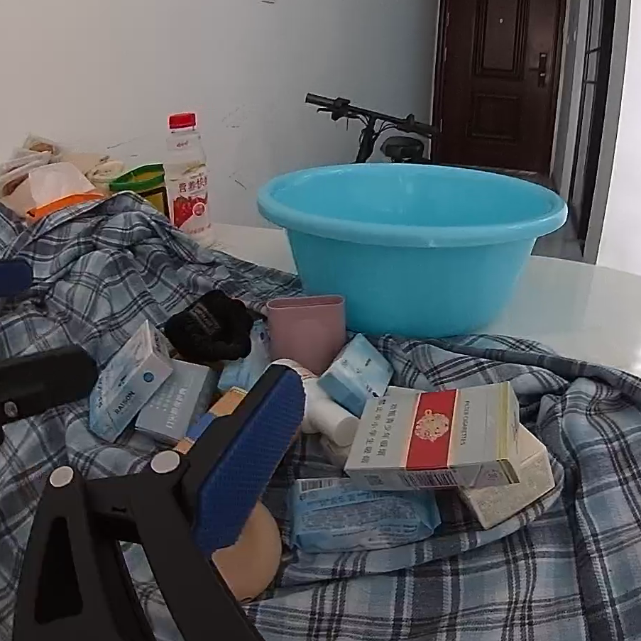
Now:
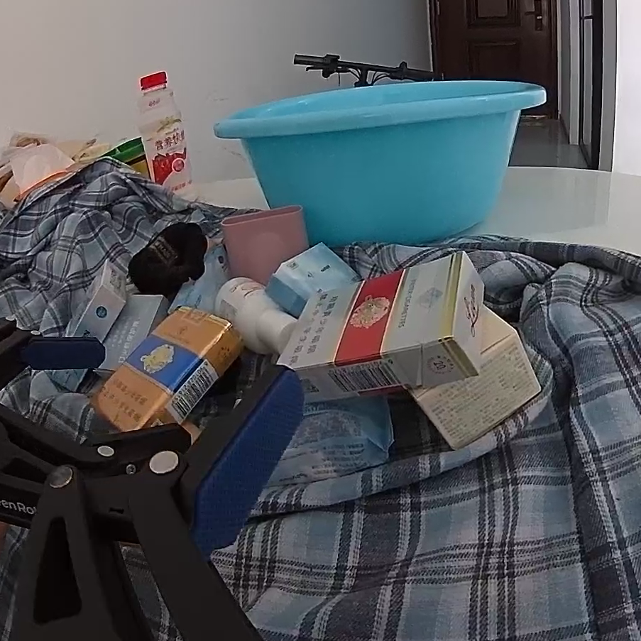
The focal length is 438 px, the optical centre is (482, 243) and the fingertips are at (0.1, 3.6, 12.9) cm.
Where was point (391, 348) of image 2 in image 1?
[455, 462]
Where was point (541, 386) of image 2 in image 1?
[555, 483]
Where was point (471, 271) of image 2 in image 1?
[513, 399]
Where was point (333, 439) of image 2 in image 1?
[390, 520]
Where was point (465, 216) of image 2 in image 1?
[482, 315]
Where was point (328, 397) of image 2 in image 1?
[391, 488]
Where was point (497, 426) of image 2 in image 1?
[520, 513]
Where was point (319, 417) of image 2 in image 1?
[380, 503]
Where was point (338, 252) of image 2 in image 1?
[374, 343]
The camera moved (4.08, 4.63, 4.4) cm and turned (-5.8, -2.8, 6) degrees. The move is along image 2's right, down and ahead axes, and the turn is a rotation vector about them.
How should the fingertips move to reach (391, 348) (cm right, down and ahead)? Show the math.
Same point in image 1: (455, 462)
Lens distortion: noticeable, but triangulation still works here
Corrected for the turn = (455, 462) rotated by (5.8, 2.8, -6) degrees = (497, 409)
Shift in x = 497 − 391 = 106 px
Pixels from centre = 497 − 482 = 15 px
Depth = (focal length × move right − pixels from centre × move ahead) ÷ shift = (438 × 4.08 − 15 × 4.4) ÷ 106 = (1787.04 − 66) ÷ 106 = 1721.04 ÷ 106 = 16.2 cm
Right of the camera ≈ -3.5 cm
Down from the camera ≈ 4.0 cm
Offset = (right, down, depth) − fingertips = (-3.5, 4.0, 16.2) − (0.1, 3.6, 12.9) = (-3.6, 0.4, 3.3) cm
Between the fingers? no
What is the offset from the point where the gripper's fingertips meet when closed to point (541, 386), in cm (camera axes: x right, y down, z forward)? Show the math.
Same point in image 1: (555, 483)
Lens distortion: too large to triangulate
Depth by eye ≈ 19.7 cm
Right of the camera ≈ 2.8 cm
Down from the camera ≈ 6.7 cm
Offset = (right, down, depth) − fingertips = (2.8, 6.7, 19.7) − (0.1, 3.6, 12.9) = (2.7, 3.1, 6.8) cm
Between the fingers? no
